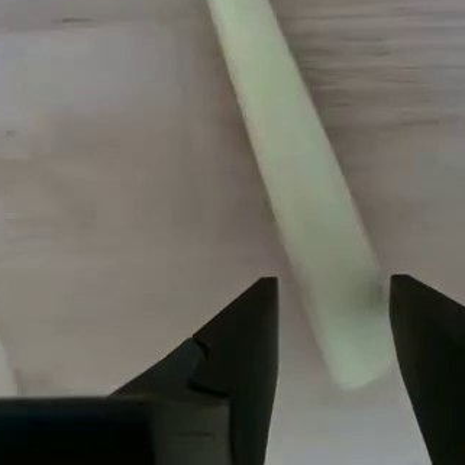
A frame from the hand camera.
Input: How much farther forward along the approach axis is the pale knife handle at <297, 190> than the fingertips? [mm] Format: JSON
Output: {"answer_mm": 11}
